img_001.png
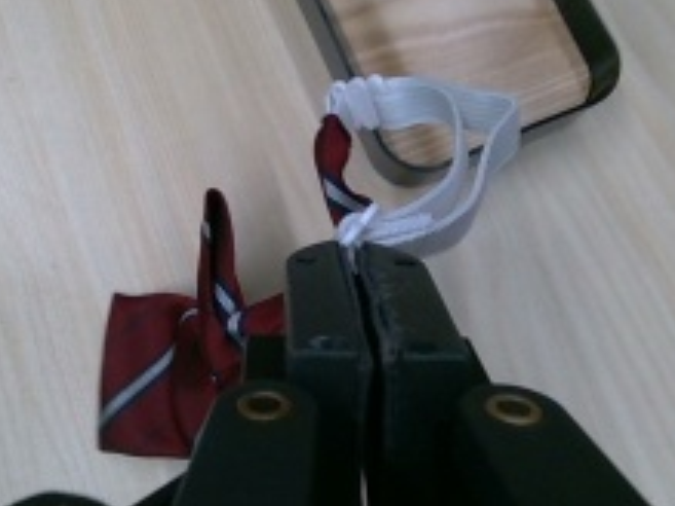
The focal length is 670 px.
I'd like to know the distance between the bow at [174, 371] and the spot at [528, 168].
165 millimeters
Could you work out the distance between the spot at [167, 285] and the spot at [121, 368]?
37 millimeters
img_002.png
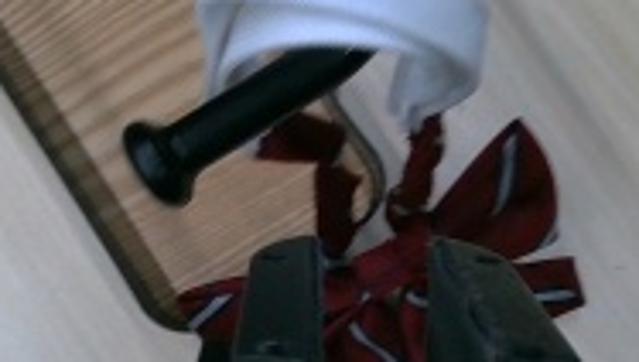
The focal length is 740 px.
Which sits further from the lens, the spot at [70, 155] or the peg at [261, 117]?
The spot at [70, 155]
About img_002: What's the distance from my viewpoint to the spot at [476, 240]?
250 millimeters
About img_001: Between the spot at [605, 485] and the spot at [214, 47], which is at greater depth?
The spot at [214, 47]
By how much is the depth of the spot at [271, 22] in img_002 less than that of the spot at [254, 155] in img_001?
172 millimeters
